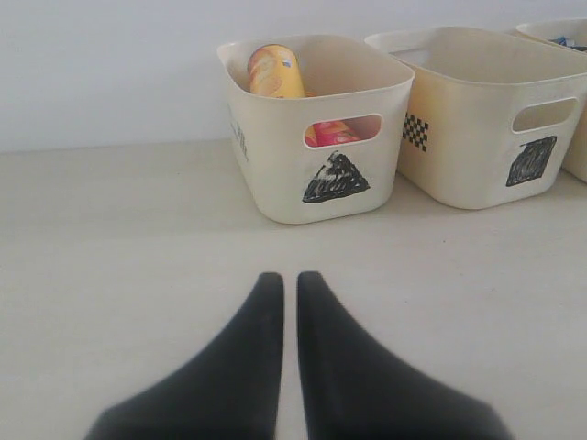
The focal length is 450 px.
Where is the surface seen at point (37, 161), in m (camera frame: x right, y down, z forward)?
(-0.356, -0.053, 0.637)

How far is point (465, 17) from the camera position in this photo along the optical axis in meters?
0.630

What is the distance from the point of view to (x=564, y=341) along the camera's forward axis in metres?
0.342

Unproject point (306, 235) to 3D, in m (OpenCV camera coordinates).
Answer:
(0.015, 0.037, 0.467)

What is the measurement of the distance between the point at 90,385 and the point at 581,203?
1.667 ft

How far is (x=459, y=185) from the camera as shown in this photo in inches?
19.09

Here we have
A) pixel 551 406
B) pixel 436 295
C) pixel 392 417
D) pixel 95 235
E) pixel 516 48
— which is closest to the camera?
pixel 392 417

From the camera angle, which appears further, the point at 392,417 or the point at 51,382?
the point at 51,382

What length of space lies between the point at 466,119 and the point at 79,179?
472 mm

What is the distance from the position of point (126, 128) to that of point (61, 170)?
10.6 cm

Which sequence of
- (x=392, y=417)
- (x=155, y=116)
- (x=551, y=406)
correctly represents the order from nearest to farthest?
(x=392, y=417), (x=551, y=406), (x=155, y=116)

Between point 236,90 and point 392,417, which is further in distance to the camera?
point 236,90

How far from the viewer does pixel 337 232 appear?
0.470 meters

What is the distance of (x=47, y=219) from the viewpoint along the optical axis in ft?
1.671

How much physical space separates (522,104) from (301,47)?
11.88 inches

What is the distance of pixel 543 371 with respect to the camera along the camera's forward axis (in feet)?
1.054

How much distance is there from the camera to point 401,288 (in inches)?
15.60

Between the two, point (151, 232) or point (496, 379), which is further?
point (151, 232)

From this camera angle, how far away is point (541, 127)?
1.481 ft

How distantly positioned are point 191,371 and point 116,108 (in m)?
0.642

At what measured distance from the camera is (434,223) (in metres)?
0.479

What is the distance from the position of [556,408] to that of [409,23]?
0.502m

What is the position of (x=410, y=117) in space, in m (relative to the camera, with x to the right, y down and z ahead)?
(0.131, -0.090, 0.501)
